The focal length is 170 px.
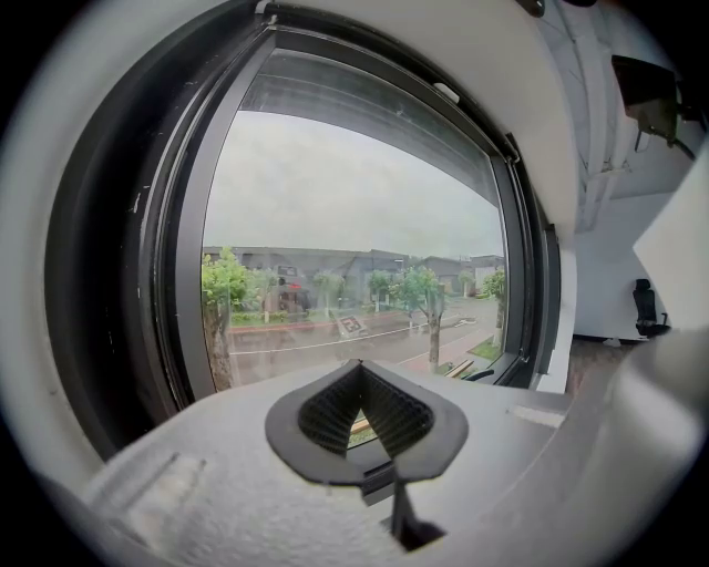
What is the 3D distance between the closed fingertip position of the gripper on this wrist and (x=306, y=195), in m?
0.214

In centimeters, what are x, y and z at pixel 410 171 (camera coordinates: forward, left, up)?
(29.6, -11.0, 21.9)

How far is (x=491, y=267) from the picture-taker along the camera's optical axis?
0.441 meters

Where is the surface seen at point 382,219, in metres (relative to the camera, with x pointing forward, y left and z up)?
(0.271, -0.045, 0.100)

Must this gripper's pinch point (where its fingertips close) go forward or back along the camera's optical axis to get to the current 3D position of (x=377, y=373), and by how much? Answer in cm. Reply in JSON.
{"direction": "back", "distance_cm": 2.5}

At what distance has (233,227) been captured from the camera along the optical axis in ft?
0.568

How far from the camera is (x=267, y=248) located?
19.6 cm

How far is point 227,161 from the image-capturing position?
15.7cm

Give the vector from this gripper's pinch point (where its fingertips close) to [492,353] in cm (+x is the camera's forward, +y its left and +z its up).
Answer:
(32.7, -44.5, -19.6)

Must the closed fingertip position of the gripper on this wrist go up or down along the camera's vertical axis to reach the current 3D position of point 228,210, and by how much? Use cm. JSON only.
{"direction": "up", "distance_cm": 13.7}

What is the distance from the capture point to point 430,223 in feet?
1.052

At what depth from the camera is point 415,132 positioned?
0.996 feet

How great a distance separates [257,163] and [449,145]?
1.573ft

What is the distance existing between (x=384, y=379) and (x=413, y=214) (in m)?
0.300

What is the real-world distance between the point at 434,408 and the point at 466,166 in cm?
59.3

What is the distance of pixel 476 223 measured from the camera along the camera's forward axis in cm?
40.5

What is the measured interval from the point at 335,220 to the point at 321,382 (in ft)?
0.692

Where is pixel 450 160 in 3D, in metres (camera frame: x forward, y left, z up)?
(0.355, -0.251, 0.318)

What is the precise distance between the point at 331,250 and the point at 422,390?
0.668 feet

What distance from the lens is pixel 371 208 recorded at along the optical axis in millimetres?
261

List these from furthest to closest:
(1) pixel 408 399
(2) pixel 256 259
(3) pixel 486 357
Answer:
(3) pixel 486 357 > (2) pixel 256 259 > (1) pixel 408 399

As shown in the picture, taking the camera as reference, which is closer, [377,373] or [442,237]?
[377,373]

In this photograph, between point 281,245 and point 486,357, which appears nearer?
point 281,245

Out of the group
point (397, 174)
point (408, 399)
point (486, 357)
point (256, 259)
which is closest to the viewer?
point (408, 399)

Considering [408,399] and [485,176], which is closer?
[408,399]

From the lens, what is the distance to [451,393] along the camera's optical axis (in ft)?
0.201
